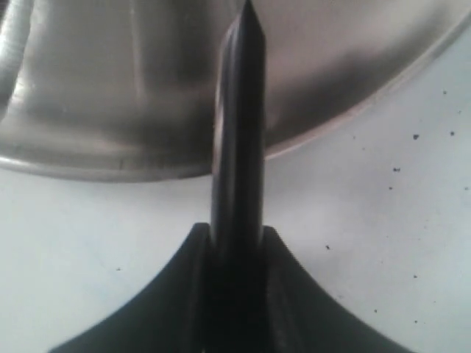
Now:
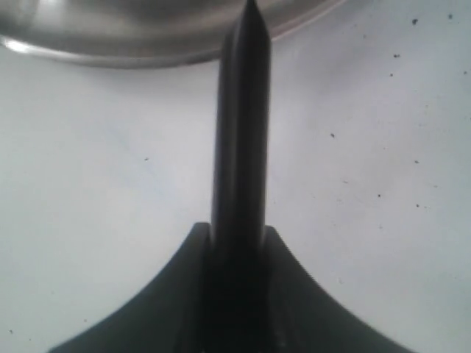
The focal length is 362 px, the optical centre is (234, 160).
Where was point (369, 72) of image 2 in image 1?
[368, 184]
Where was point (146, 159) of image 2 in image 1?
[123, 268]
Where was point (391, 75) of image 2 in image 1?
[390, 188]
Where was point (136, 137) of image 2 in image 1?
[113, 245]
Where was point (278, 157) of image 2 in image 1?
hidden
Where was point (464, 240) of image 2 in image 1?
out of view
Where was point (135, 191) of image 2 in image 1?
[108, 303]
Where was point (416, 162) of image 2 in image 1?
[415, 274]
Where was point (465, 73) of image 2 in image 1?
[465, 187]
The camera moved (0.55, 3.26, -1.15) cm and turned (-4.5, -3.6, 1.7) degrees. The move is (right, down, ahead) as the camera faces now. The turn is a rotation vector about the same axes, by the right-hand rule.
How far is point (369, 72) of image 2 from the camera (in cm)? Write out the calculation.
Same point in image 1: (368, 184)
Lens distortion: small
Corrected for the turn = (368, 184) rotated by (4.5, 3.6, -1.7) degrees = (395, 151)
Disparity in y = 151 − 72 = 79 px
Pixels from centre = 151 − 160 = -9 px
Depth = (focal length × move down − pixels from centre × move ahead) / disparity = (362 × 3.26 − (-9) × (-1.15)) / 79 = (1180.12 − 10.35) / 79 = 1169.77 / 79 = 14.8 cm
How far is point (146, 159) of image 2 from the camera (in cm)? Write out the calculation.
Same point in image 1: (123, 268)
Lens distortion: small
Corrected for the turn = (123, 268) rotated by (4.5, 3.6, -1.7) degrees = (152, 239)
Disparity in y = 239 − 159 = 80 px
Pixels from centre = 239 − 160 = 79 px
Depth = (focal length × move down − pixels from centre × move ahead) / disparity = (362 × 3.26 − 79 × (-1.15)) / 80 = (1180.12 − (-90.85)) / 80 = 1270.97 / 80 = 15.9 cm
